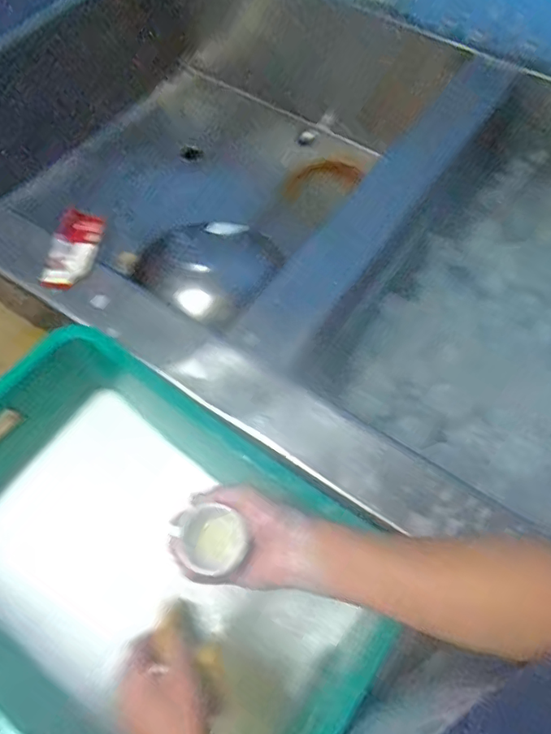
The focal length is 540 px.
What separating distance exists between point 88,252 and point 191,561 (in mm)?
505

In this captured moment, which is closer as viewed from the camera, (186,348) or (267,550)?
(267,550)

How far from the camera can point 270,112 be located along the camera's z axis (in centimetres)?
134.6

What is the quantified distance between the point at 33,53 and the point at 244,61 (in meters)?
0.494

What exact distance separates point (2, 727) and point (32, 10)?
127.7 centimetres

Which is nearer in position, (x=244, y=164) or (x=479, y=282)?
(x=479, y=282)

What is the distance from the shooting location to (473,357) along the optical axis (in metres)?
0.857

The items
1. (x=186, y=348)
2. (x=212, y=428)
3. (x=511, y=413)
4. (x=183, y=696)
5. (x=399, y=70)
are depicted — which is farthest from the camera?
(x=399, y=70)

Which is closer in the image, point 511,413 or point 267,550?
point 267,550

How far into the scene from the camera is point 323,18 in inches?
46.62

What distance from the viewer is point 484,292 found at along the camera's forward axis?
95.3cm

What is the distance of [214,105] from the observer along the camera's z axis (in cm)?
137.8

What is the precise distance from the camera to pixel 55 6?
1119mm

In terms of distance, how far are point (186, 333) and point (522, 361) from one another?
539 mm

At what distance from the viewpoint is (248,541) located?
1.687ft

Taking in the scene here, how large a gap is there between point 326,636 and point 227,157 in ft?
3.790

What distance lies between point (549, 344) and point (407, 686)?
2.096 ft

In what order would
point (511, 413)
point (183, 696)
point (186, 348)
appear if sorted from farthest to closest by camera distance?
point (511, 413) > point (186, 348) > point (183, 696)

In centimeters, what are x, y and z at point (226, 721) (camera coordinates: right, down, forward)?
(-5.9, 42.3, 63.9)

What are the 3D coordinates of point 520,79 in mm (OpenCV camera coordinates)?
(490, -575, 1072)

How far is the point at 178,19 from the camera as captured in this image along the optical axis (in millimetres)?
1270

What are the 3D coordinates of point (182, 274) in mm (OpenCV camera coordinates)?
(-163, -161, 938)

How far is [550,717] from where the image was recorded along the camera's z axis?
0.319 metres
